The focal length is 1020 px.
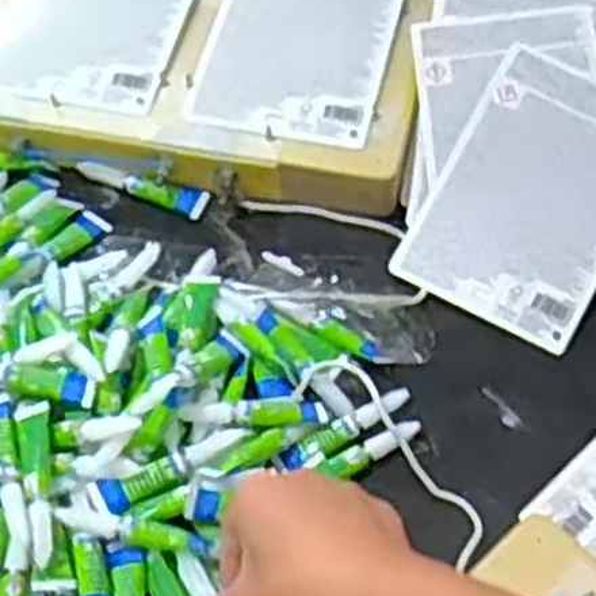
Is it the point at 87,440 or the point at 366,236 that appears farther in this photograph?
the point at 366,236

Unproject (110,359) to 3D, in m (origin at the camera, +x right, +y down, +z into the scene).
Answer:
(-0.099, 0.034, 0.555)

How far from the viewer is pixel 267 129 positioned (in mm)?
635

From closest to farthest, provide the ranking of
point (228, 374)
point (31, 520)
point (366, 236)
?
1. point (31, 520)
2. point (228, 374)
3. point (366, 236)

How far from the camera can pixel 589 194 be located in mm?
605

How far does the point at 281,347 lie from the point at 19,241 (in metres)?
0.175

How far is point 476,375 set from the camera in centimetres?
57.6

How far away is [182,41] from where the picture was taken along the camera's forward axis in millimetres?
679

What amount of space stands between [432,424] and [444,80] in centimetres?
22.3

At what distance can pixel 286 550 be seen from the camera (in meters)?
0.404

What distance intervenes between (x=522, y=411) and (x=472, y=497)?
0.063 metres

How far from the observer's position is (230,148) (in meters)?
0.632

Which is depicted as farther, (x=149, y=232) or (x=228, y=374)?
(x=149, y=232)

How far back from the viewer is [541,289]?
1.941ft

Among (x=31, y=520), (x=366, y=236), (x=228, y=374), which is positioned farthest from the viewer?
(x=366, y=236)

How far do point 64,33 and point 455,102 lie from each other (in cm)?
25.3

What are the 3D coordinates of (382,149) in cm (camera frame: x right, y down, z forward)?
(5.2, -9.0, 62.8)

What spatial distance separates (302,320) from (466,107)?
0.172 metres

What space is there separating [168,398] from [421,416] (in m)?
0.141

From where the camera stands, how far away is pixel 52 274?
0.604m

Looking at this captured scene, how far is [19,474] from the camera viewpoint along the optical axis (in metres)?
0.508

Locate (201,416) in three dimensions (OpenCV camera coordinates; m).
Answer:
(-0.051, 0.063, 0.545)

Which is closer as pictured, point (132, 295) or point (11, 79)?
point (132, 295)
